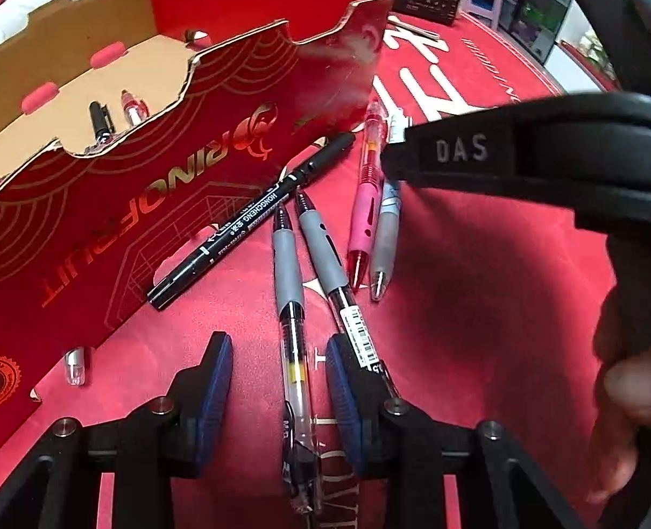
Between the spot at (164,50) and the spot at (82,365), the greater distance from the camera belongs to the spot at (164,50).
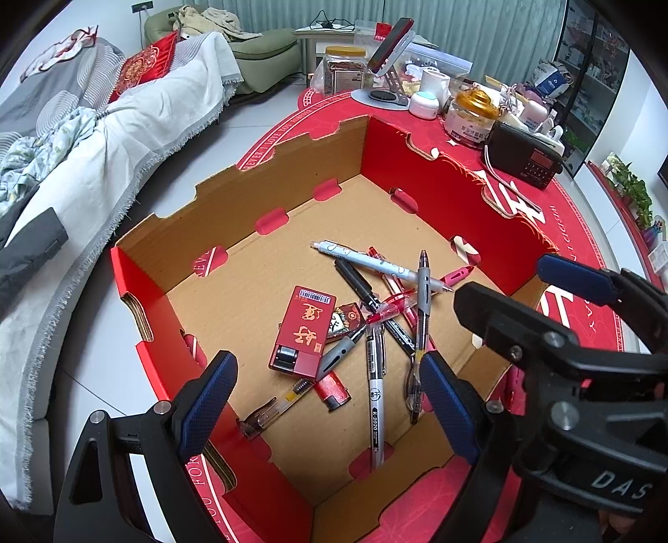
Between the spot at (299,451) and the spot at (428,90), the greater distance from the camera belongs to the spot at (428,90).
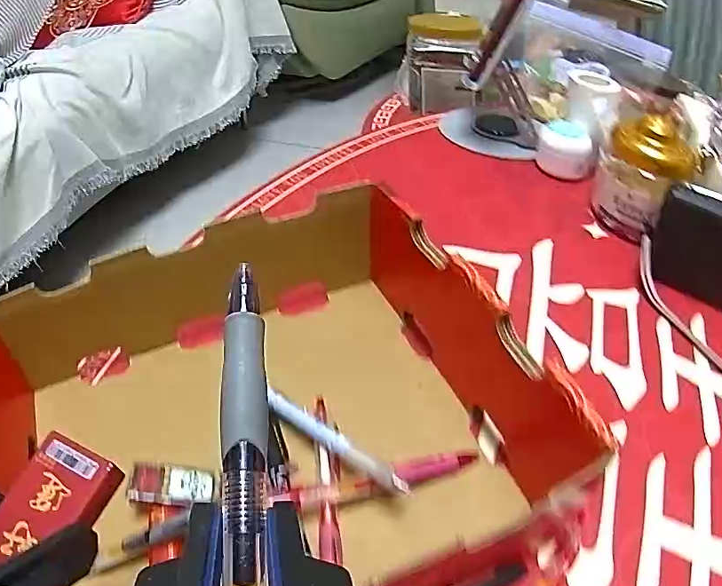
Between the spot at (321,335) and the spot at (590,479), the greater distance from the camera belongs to the spot at (321,335).
